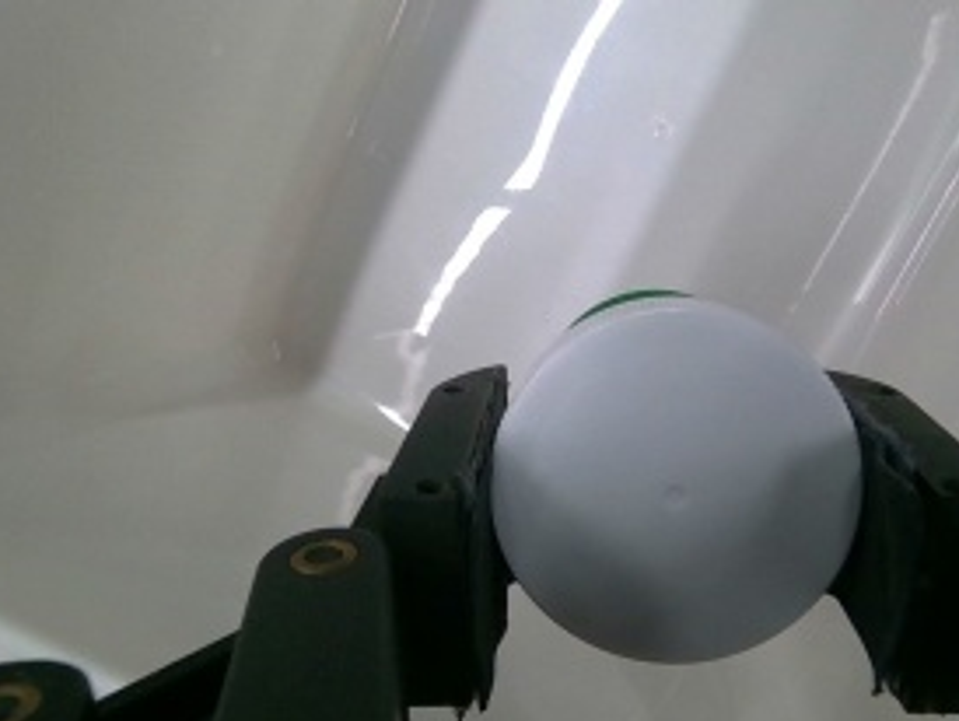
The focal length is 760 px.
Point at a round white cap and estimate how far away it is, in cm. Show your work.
Position in the image: (677, 481)
Edges: (495, 481), (859, 481)
Apparent size = 859 - 495 = 364 px
Physical size ≈ 4.2 cm
Distance = focal length * physical size / apparent size = 760 * 4.2 / 364 = 8.8 cm
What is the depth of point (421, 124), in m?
0.20
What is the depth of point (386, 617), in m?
0.07
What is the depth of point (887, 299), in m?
0.20
